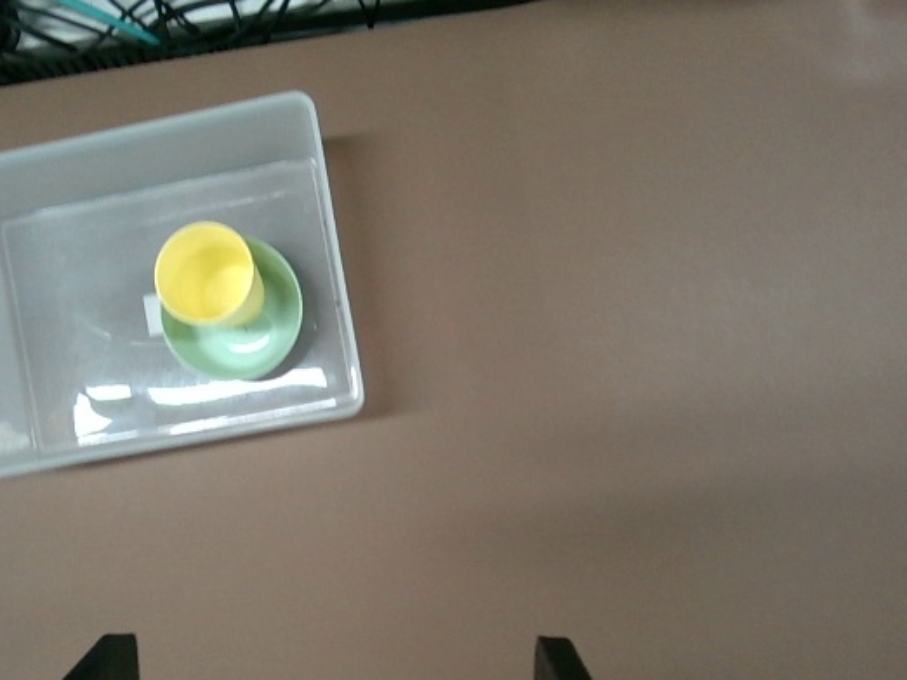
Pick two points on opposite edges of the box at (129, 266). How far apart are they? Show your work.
Real span: about 25.8 cm
Edge pixels: (105, 133), (163, 449)
Span in the image = sqrt((163 - 105)^2 + (449 - 133)^2) = 321 px
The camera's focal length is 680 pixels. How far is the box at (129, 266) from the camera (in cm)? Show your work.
Depth = focal length * real span / span in the image = 680 * 25.8 / 321 = 54.7 cm
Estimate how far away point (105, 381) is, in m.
0.603
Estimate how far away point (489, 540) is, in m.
0.588
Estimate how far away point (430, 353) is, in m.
0.588
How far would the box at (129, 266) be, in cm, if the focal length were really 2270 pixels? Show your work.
Depth = focal length * real span / span in the image = 2270 * 25.8 / 321 = 182.4 cm
